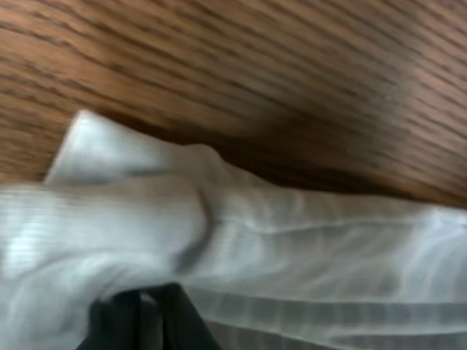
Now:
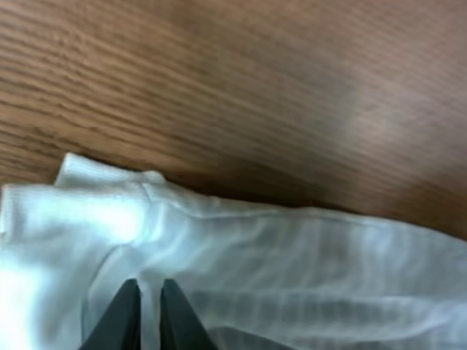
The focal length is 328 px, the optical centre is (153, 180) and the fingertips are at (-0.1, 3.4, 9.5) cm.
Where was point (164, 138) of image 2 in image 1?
[217, 84]
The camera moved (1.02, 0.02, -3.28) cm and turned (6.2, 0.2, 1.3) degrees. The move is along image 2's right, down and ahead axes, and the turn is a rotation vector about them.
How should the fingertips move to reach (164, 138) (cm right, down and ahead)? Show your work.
In image 1: (217, 84)
Lens distortion: small
Corrected for the turn = (217, 84) rotated by (-6.2, -0.2, -1.3) degrees = (212, 120)
Shift in x = 212 - 164 = 48 px
Pixels from centre = 212 - 153 = 59 px
Depth = (focal length * move right - pixels from centre * move ahead) / shift = (328 * 1.02 - 59 * (-3.28)) / 48 = (334.56 - (-193.52)) / 48 = 528.08 / 48 = 11.0 cm
Right of the camera = (x - centre x) * depth / focal length = (164 - 153) * 11.0 / 328 = 0.4 cm
Down from the camera = (y - centre y) * depth / focal length = (138 - 180) * 11.0 / 328 = -1.4 cm
From the fingertips = (right, down, depth) - fingertips = (0.4, -1.4, 11.0) - (-0.1, 3.4, 9.5) = (0.5, -4.8, 1.5) cm
Would closing now pinch that exact spot? no
